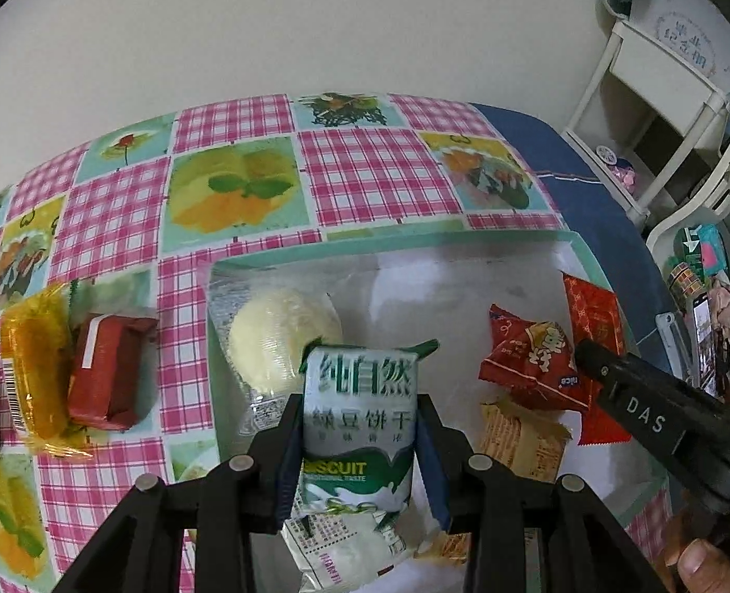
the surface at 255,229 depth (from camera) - 22 centimetres
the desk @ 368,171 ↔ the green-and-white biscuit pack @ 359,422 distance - 22 centimetres
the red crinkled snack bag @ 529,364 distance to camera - 15 centimetres
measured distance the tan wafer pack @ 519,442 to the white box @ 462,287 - 11 centimetres
